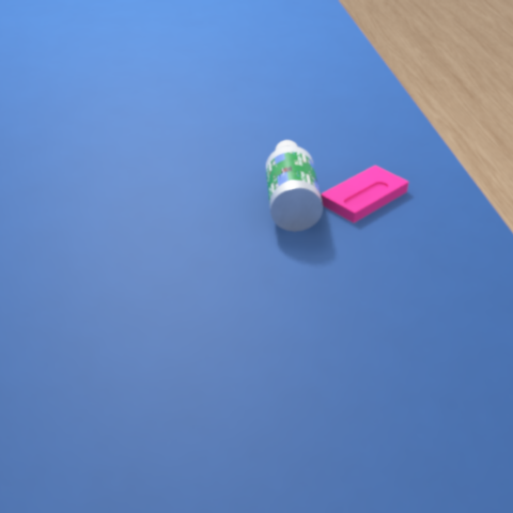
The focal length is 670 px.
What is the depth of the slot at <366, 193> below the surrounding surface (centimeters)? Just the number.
0.4
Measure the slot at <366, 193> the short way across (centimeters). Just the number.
1.9
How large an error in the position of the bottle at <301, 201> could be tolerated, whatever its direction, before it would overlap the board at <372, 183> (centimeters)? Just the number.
0.9
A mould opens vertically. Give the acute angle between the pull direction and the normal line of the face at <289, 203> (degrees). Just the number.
90
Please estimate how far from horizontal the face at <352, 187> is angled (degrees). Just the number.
1
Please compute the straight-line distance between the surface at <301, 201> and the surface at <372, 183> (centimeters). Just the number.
13.0
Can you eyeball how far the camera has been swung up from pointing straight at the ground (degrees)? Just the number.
52
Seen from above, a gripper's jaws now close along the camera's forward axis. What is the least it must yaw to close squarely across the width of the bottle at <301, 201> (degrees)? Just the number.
87
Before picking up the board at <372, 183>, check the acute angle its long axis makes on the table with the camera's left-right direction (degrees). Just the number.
43
